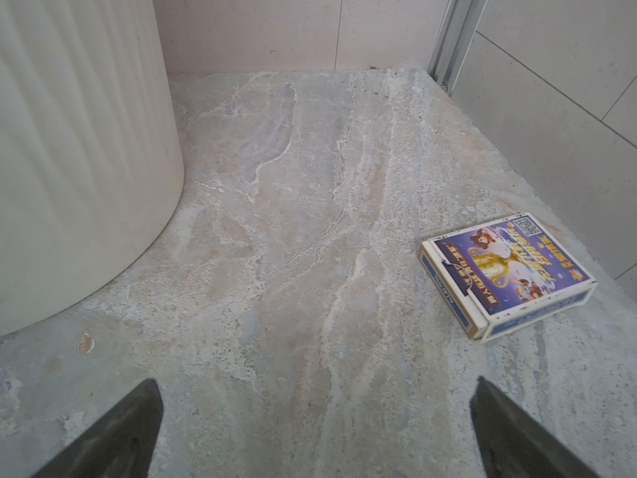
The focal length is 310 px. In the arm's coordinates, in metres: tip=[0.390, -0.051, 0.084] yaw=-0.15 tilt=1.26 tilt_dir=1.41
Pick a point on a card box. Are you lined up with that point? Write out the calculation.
Card box: pixel (509, 275)
Going straight down, the gripper lands at: (308, 451)
Gap right in the picture ≈ 0.124 m
Gap up in the picture ≈ 0.083 m
Picture right, in the arm's axes = (cos(yaw), sin(yaw)) = (cos(-0.15), sin(-0.15)) = (0.989, -0.149)
Picture up, in the arm's axes = (-sin(yaw), cos(yaw)) = (0.149, 0.989)
Move = gap right * picture right + gap up * picture up = 0.124 * (0.989, -0.149) + 0.083 * (0.149, 0.989) = (0.135, 0.064) m
Goal = tip + move = (0.390, -0.051) + (0.135, 0.064) = (0.525, 0.013) m
Length of the move = sqrt(0.135^2 + 0.064^2) = 0.149 m
Lined up (within 0.02 m)? 0.149 >= 0.02, so no
